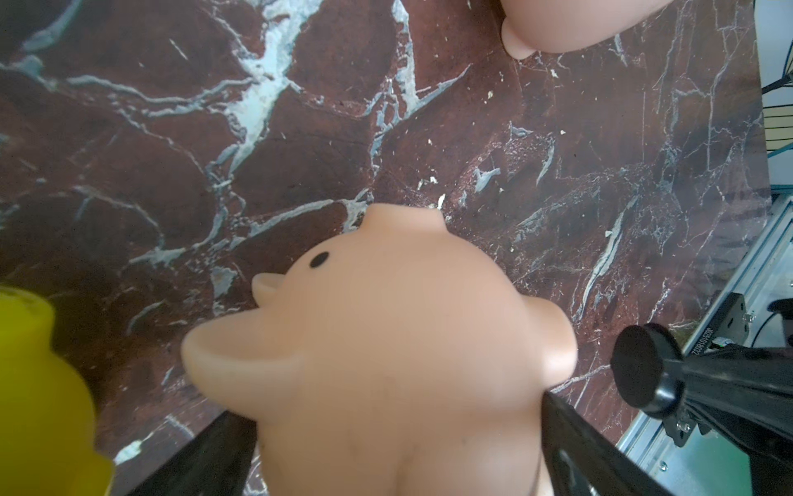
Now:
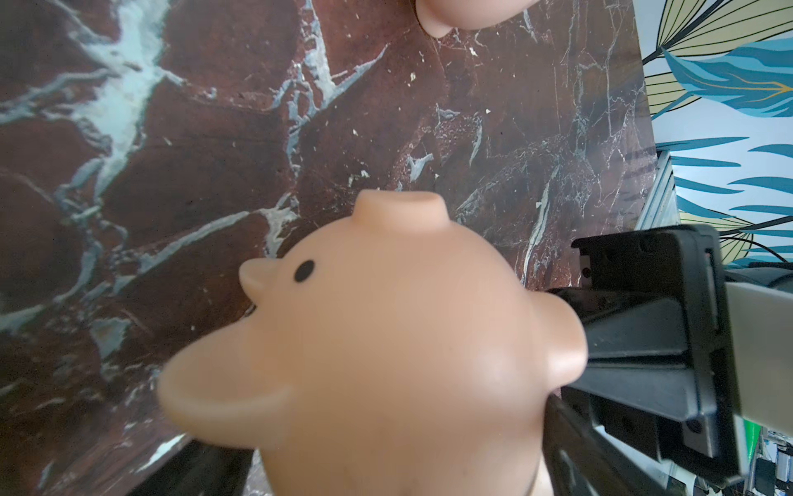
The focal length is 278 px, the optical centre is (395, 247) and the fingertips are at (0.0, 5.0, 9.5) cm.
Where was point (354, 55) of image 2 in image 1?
[438, 73]
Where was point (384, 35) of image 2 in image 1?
[468, 56]
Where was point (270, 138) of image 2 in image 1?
[359, 140]
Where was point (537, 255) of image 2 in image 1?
[601, 287]
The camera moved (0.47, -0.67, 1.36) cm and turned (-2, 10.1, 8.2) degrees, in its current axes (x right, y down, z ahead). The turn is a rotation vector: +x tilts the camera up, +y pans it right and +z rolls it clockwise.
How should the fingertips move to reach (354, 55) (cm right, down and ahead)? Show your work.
Same point in image 1: (438, 73)
Lens distortion: small
With the camera's turn undone = (438, 73) rotated by (2, -10.1, -8.2) degrees = (363, 59)
Parallax in x = 363 - 354 = 9 px, too small to triangulate
Estimated depth: about 15.3 cm
Right of the camera: about -2.3 cm
Down from the camera: about -9.9 cm
From the fingertips = (right, down, depth) - fingertips = (-2.3, -9.9, 15.3) - (0.0, 5.0, 9.5) = (-2.3, -14.9, 5.8) cm
Would the fingertips close on that exact spot? no
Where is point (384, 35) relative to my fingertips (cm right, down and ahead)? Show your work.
Same point in image 1: (468, 56)
Lens distortion: small
With the camera's turn undone = (468, 56) rotated by (2, -10.1, -8.2) degrees = (390, 41)
Parallax in x = 390 - 384 = 6 px, too small to triangulate
Estimated depth: about 16.3 cm
Right of the camera: about -0.6 cm
Down from the camera: about -11.6 cm
From the fingertips = (right, down, depth) - fingertips = (-0.6, -11.6, 16.3) - (0.0, 5.0, 9.5) = (-0.6, -16.6, 6.8) cm
Would the fingertips close on that exact spot? no
